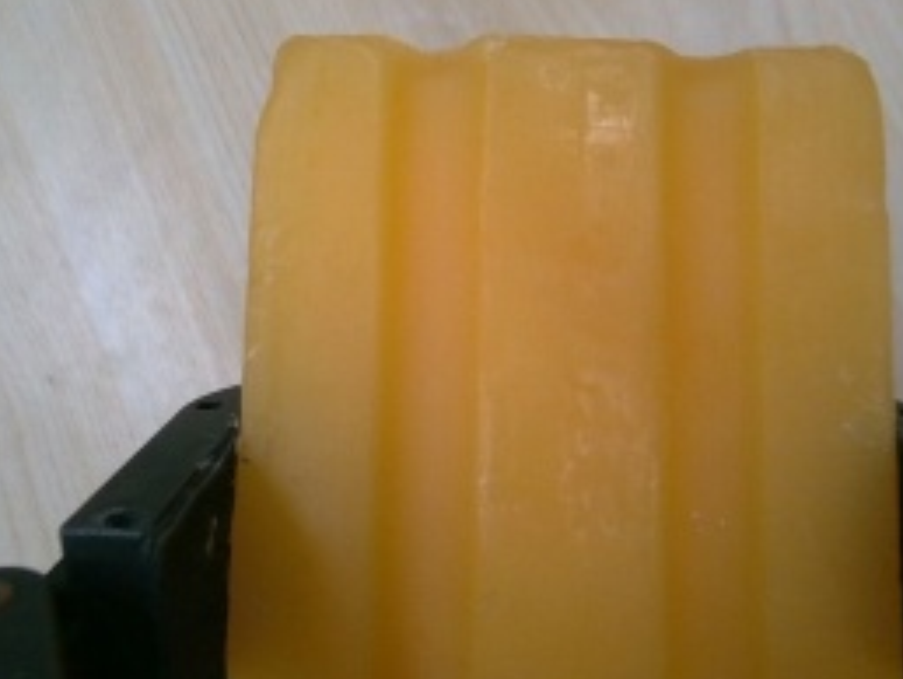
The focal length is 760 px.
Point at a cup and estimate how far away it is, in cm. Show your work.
Location: (568, 425)
Endpoints: (243, 412), (894, 412)
Size in the image = 894 - 243 = 651 px
Actual size ≈ 6.7 cm
Distance = focal length · actual size / size in the image = 760 · 6.7 / 651 = 7.8 cm
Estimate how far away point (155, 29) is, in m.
0.16
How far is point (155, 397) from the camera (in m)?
0.15
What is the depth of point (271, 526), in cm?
7.7
